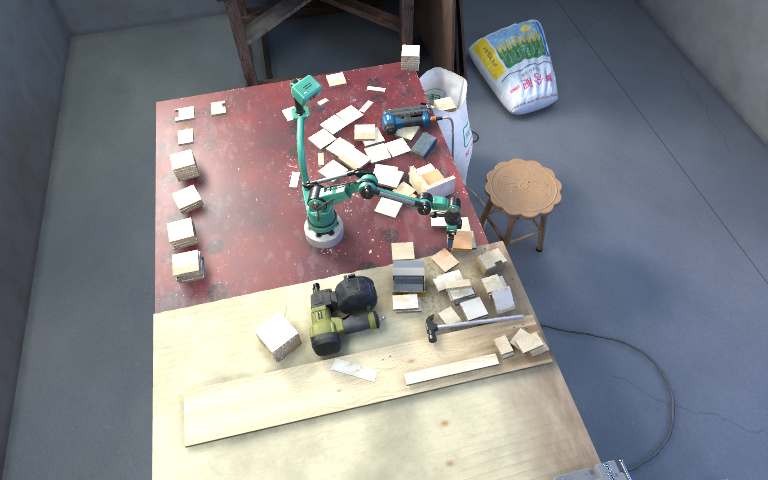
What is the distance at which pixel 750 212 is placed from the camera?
3008 mm

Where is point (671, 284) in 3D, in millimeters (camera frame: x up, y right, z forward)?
(-223, 1440, 2757)

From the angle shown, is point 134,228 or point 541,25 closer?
point 134,228

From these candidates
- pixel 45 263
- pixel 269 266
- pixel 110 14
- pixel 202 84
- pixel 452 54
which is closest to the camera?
pixel 269 266

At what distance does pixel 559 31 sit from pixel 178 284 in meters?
3.296

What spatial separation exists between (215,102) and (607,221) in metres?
2.106

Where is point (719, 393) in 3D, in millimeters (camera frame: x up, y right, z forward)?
(-679, 1483, 2434)

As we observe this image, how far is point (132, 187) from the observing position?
319.3cm

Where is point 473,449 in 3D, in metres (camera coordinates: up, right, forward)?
(-0.613, 0.262, 1.611)

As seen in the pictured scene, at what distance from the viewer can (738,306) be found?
2.680 metres

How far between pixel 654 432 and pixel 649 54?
8.721 feet

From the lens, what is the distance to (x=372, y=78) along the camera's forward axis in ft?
8.551

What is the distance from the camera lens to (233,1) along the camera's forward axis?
10.061 ft

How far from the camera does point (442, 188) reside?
6.990ft

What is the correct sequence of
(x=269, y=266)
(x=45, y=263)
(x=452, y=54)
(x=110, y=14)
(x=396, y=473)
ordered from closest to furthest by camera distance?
1. (x=396, y=473)
2. (x=269, y=266)
3. (x=45, y=263)
4. (x=452, y=54)
5. (x=110, y=14)

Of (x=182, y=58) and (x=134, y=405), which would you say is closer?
(x=134, y=405)

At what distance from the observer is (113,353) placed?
2.596m

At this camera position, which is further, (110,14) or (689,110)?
(110,14)

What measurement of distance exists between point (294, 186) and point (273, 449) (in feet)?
3.356

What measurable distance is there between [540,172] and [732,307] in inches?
45.37

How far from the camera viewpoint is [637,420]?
2.372 m

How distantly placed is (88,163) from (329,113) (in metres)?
1.750

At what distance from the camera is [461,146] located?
2.825 meters
